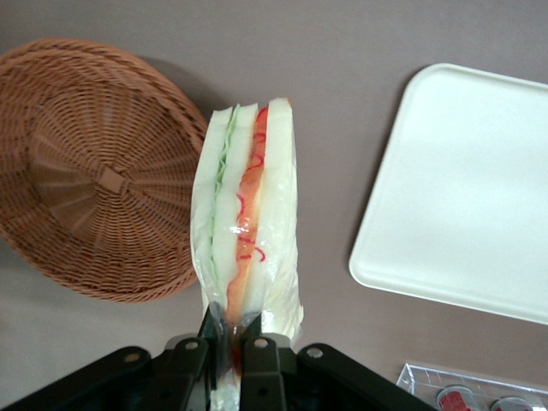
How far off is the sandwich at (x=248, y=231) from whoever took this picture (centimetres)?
~13.3 centimetres
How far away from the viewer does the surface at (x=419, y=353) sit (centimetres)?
~47.2 centimetres
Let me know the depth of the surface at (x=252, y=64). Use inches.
~13.5 inches
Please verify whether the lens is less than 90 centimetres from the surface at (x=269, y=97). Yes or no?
Yes
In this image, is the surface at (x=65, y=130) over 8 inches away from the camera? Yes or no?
Yes
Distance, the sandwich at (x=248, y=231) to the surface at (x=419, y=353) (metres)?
~0.447 metres
